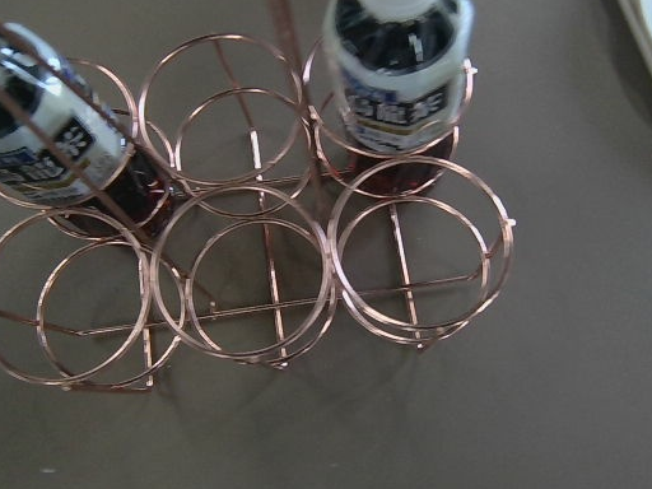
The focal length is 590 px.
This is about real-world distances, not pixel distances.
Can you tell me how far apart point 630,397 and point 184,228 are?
0.311 m

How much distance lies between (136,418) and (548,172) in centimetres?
31.9

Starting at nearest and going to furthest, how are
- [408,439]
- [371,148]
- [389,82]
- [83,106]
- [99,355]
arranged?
1. [389,82]
2. [83,106]
3. [371,148]
4. [408,439]
5. [99,355]

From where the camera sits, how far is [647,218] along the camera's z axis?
392 millimetres

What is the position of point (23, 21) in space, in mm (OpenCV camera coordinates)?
(-235, -174, 468)

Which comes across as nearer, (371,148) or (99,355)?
(371,148)

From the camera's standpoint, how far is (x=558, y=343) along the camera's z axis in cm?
37.4

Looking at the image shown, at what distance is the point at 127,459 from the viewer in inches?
14.66

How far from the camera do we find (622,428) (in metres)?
0.357

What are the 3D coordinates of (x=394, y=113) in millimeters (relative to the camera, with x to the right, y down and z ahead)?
(30, -57, 259)

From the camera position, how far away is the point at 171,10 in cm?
46.2

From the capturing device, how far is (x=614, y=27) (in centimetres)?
43.3

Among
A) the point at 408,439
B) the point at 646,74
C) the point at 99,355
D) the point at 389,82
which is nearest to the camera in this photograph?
the point at 389,82

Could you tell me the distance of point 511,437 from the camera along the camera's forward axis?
361 millimetres

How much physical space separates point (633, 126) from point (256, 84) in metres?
0.269

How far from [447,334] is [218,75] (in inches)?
9.85

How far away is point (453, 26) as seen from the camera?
232 millimetres

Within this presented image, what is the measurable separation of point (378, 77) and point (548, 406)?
241 mm

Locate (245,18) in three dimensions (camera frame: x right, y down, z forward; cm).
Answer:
(-6.1, -17.2, 45.6)

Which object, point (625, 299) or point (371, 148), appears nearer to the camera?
point (371, 148)

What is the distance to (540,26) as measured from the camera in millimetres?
437

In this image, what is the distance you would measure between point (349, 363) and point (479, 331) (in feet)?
0.283

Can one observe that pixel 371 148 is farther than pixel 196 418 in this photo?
No
